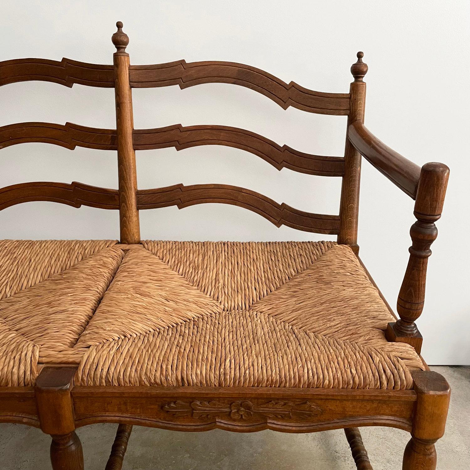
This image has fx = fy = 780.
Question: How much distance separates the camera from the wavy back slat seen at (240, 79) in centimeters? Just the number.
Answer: 150

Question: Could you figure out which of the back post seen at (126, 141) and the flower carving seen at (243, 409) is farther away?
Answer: back post

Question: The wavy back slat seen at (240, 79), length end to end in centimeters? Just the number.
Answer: 42

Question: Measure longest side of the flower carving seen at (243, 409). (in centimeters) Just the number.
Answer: 23

